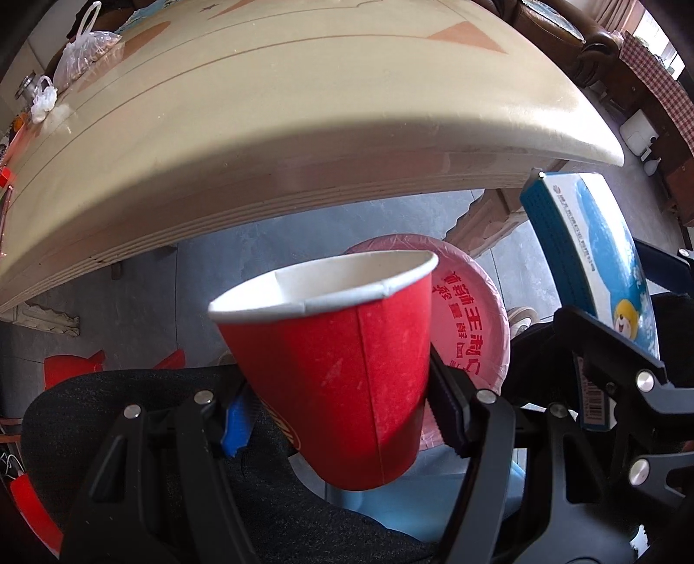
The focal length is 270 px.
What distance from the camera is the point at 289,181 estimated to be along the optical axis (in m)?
0.158

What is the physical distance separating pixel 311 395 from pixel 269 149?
0.121 meters

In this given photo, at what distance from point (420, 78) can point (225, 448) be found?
212 millimetres

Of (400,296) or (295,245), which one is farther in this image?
(295,245)

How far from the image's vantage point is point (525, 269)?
0.588 m

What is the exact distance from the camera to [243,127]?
0.119m

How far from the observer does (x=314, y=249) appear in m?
0.591

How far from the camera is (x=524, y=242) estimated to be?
0.607 m

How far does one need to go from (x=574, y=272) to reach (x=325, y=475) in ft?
0.402

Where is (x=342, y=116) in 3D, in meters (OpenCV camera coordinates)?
(-0.003, -0.086, 0.122)

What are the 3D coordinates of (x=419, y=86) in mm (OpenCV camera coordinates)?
(45, -121, 131)

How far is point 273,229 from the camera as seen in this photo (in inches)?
23.73

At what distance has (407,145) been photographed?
0.464 feet

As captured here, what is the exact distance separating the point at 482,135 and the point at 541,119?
0.219 ft

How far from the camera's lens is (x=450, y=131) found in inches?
5.23

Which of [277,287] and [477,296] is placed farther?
[477,296]

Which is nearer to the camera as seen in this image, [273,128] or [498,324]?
[273,128]
